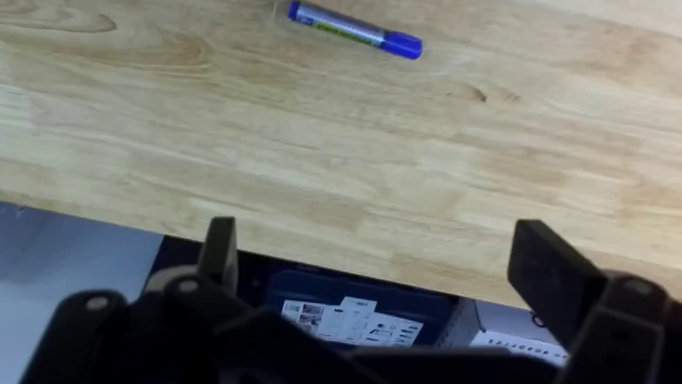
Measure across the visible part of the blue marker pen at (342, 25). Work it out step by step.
Actual size ≈ 12.8 cm
Endpoints: (288, 9), (422, 50)
Size in pixels = √((422 - 288)² + (50 - 9)²) = 140 px
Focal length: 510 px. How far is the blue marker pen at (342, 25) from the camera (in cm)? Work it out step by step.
Distance = focal length · actual size / size in pixels = 510 · 12.8 / 140 = 46.6 cm
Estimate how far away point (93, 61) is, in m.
0.526
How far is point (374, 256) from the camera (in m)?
0.652
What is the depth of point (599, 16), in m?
0.454
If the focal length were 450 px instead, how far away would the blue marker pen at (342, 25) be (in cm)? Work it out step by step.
Distance = focal length · actual size / size in pixels = 450 · 12.8 / 140 = 41.1 cm
